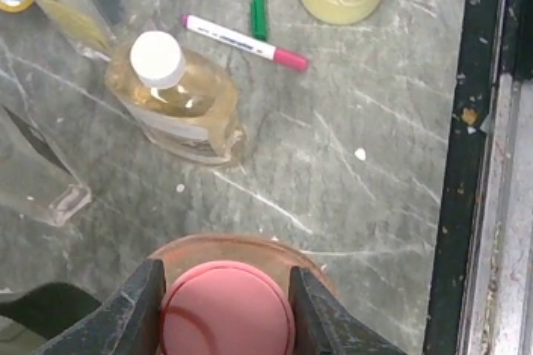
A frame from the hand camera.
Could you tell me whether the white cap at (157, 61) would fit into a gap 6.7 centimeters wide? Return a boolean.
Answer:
true
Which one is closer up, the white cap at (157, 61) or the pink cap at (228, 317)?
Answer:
pink cap
